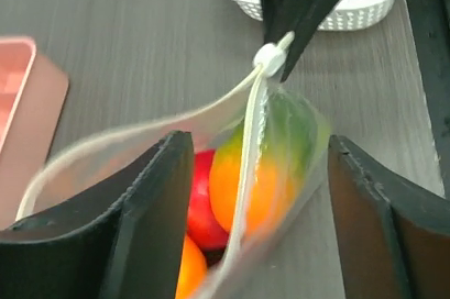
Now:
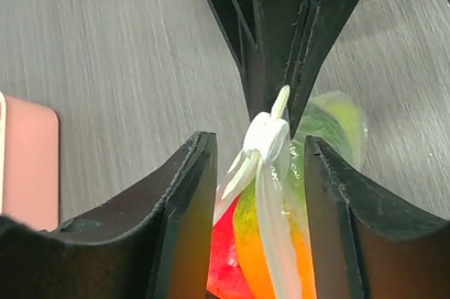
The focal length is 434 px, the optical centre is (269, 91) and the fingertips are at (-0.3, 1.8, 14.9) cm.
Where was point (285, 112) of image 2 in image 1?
[286, 50]
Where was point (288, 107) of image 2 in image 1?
[289, 48]
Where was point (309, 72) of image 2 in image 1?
[308, 31]
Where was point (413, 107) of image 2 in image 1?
[374, 134]
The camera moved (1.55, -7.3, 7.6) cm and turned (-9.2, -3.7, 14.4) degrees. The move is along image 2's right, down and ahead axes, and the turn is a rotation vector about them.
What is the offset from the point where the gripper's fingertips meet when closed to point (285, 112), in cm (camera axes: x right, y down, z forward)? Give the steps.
Match in image 1: (286, 50)
Lens distortion: small
With the camera's turn undone = (286, 50) rotated by (9.2, 3.7, -14.4) degrees = (295, -28)
Parallax in y = -28 - 112 = -140 px
Pixels from centre = -28 - 91 = -119 px
Depth = (focal length × move down - pixels from centre × move ahead) / parallax = (434 × (-7.3) - (-119) × 7.6) / (-140) = (-3168.2 - (-904.4)) / (-140) = -2263.8 / (-140) = 16.2 cm
Right of the camera = (x - centre x) × depth / focal length = (285 - 269) × 16.2 / 434 = 0.6 cm
Down from the camera = (y - centre y) × depth / focal length = (112 - 91) × 16.2 / 434 = 0.8 cm
From the fingertips = (right, down, depth) - fingertips = (0.6, 0.8, 16.2) - (-0.3, 1.8, 14.9) = (0.9, -1.0, 1.3) cm
Between the fingers? no
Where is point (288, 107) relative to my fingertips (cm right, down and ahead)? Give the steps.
Match in image 1: (289, 48)
Lens distortion: small
With the camera's turn undone = (289, 48) rotated by (9.2, 3.7, -14.4) degrees = (297, -31)
Parallax in y = -31 - 107 = -138 px
Pixels from centre = -31 - 91 = -122 px
Depth = (focal length × move down - pixels from centre × move ahead) / parallax = (434 × (-7.3) - (-122) × 7.6) / (-138) = (-3168.2 - (-927.2)) / (-138) = -2241 / (-138) = 16.2 cm
Right of the camera = (x - centre x) × depth / focal length = (288 - 269) × 16.2 / 434 = 0.7 cm
Down from the camera = (y - centre y) × depth / focal length = (107 - 91) × 16.2 / 434 = 0.6 cm
From the fingertips = (right, down, depth) - fingertips = (0.7, 0.6, 16.2) - (-0.3, 1.8, 14.9) = (1.0, -1.2, 1.3) cm
Between the fingers? no
